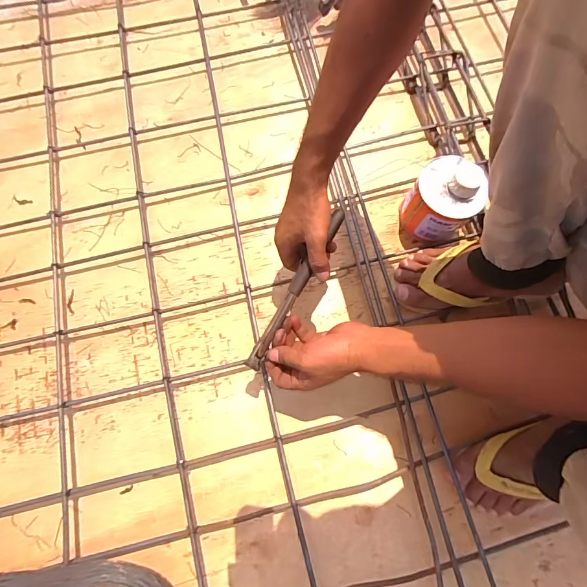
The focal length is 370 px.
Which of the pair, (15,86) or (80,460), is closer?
(80,460)

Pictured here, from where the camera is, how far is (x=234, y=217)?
0.589 metres

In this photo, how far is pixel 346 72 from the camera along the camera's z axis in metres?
0.345

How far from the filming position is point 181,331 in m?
0.559

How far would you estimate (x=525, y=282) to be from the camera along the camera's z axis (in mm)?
445

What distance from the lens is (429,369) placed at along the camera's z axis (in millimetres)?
357

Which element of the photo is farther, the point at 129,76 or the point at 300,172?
the point at 129,76

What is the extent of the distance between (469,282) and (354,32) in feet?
1.119

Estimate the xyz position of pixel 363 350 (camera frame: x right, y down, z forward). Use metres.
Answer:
(0.075, 0.061, 0.391)

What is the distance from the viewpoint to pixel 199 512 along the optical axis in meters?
0.485

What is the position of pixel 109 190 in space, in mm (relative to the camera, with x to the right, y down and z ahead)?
(-315, -176, 627)

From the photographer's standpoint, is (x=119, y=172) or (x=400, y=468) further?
(x=119, y=172)

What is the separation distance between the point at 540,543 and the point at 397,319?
13.64 inches

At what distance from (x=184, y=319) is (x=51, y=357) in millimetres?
204

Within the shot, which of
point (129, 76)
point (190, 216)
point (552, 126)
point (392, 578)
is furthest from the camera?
point (129, 76)

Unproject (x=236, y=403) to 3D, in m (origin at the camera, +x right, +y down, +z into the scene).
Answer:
(-0.082, 0.160, 0.528)

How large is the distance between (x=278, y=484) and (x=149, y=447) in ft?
0.607

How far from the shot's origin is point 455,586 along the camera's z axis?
1.557 feet

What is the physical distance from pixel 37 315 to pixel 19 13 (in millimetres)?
635

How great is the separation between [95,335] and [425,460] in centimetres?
50.6

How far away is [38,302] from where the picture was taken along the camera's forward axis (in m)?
0.569

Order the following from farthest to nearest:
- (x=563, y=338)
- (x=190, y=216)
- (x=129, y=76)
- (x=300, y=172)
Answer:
(x=129, y=76) → (x=190, y=216) → (x=300, y=172) → (x=563, y=338)

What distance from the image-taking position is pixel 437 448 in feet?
1.641
